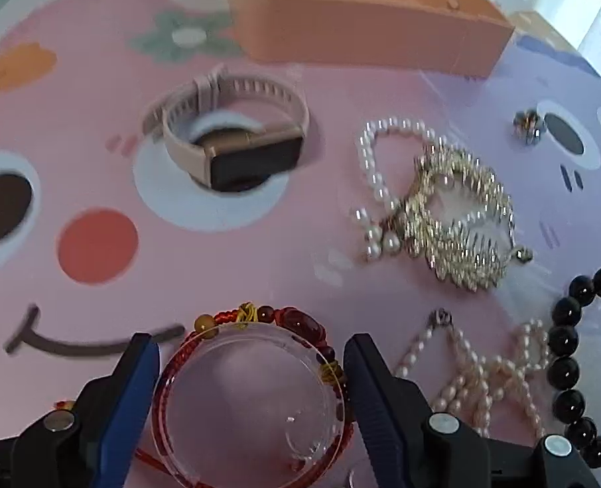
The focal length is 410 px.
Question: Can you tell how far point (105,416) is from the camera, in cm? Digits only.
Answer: 7.4

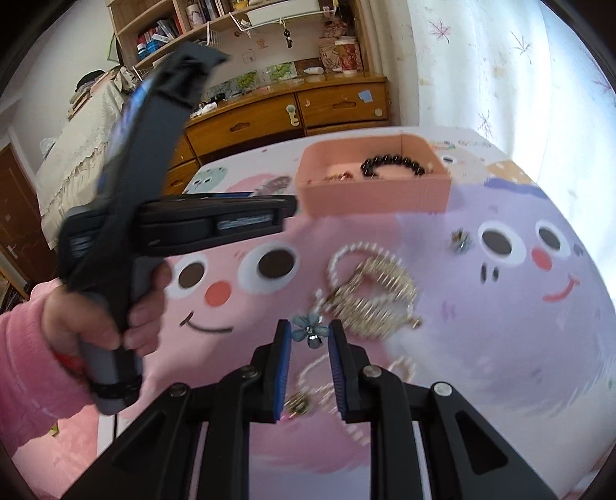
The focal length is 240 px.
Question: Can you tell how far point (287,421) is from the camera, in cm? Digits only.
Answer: 14.6

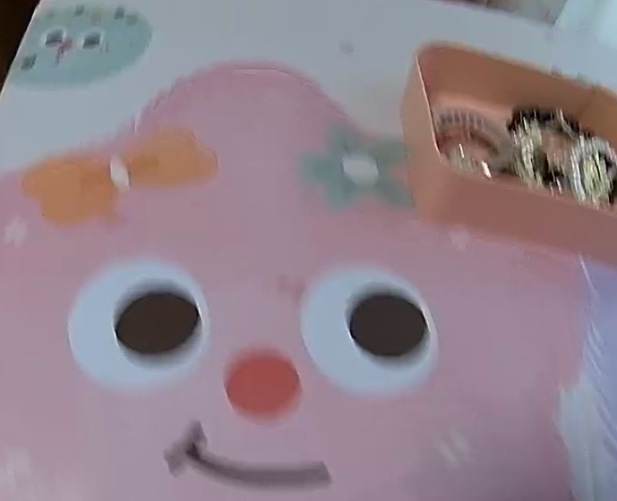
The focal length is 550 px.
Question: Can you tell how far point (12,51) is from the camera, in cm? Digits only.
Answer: 94.4

